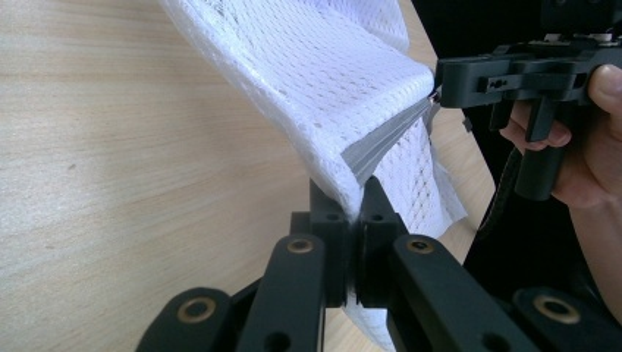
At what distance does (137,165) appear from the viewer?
10.9cm

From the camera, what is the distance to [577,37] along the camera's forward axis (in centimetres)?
20.0

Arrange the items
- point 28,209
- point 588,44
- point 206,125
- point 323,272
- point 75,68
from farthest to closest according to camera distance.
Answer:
point 588,44 > point 206,125 > point 75,68 > point 28,209 > point 323,272

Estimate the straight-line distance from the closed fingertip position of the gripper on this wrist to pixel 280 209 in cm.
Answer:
4.8

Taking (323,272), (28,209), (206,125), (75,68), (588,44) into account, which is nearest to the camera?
(323,272)

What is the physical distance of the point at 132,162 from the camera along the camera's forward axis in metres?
0.11

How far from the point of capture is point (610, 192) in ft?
0.73

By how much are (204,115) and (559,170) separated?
0.25 metres

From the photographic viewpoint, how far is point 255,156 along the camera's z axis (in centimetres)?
15.2

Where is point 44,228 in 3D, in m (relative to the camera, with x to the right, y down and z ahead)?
(-0.072, 0.014, 0.085)

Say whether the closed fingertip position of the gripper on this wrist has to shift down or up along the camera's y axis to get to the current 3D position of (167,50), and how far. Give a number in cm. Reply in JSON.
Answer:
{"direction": "up", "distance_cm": 6.0}

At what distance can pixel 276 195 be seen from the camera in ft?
0.50

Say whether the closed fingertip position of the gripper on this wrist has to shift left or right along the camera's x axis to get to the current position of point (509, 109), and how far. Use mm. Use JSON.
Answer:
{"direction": "right", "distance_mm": 126}

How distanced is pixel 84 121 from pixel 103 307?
0.06 m

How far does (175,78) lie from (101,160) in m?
0.05

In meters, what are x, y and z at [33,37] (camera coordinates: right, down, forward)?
(-0.086, -0.043, 0.099)

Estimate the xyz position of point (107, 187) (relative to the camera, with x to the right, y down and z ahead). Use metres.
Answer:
(-0.064, 0.004, 0.100)

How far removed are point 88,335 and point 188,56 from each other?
0.11 m

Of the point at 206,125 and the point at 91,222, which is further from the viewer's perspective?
the point at 206,125

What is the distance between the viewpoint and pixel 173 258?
10.8 cm

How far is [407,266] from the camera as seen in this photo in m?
0.06

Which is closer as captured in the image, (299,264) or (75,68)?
(299,264)

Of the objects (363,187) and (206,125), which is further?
(206,125)

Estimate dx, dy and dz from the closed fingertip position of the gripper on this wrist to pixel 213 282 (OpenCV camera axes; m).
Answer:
(-0.046, 0.032, 0.003)

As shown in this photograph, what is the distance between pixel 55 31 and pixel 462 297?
139 millimetres

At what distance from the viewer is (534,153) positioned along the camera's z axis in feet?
0.76

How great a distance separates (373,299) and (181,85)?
0.367 feet
